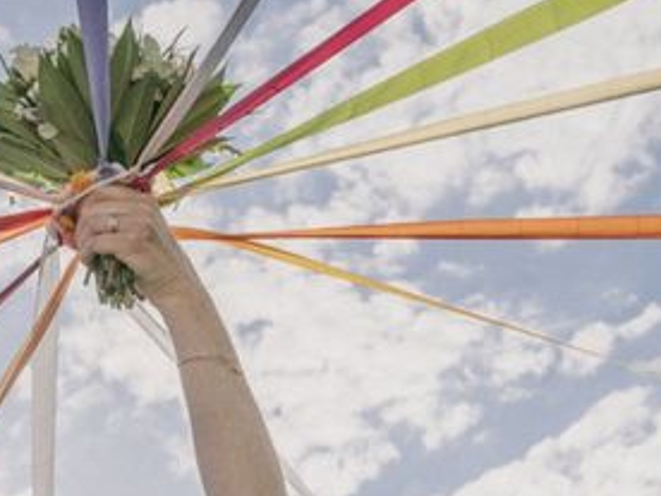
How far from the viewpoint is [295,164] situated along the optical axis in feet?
12.5

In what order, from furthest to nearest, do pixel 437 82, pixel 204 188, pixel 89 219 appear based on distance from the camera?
pixel 204 188 → pixel 437 82 → pixel 89 219

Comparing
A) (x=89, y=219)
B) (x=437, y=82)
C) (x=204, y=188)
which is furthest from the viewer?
(x=204, y=188)

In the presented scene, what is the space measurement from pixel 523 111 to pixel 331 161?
0.65 meters

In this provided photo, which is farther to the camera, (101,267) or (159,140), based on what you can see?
(159,140)

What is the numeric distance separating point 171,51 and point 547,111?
47.1 inches

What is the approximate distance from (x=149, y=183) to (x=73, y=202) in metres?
0.43

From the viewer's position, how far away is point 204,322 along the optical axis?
93.1 inches

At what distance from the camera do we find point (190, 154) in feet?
12.7

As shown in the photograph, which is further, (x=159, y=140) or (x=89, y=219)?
(x=159, y=140)

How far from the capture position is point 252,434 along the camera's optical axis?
2157 mm

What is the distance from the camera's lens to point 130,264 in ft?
8.19

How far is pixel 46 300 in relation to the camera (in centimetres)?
350

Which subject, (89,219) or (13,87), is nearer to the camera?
(89,219)

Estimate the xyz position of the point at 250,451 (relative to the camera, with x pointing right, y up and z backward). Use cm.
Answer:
(-15, -37, -214)

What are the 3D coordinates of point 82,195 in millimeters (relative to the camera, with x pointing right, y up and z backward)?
(-656, 141, -3075)

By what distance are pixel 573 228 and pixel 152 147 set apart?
1244 mm

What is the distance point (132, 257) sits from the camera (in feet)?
8.22

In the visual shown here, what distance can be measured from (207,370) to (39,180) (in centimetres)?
172

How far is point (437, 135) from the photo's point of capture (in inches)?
140

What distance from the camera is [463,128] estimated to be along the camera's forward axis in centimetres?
349

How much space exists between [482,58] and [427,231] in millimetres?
866

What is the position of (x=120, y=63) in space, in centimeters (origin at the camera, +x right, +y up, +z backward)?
(-65, 58, -363)
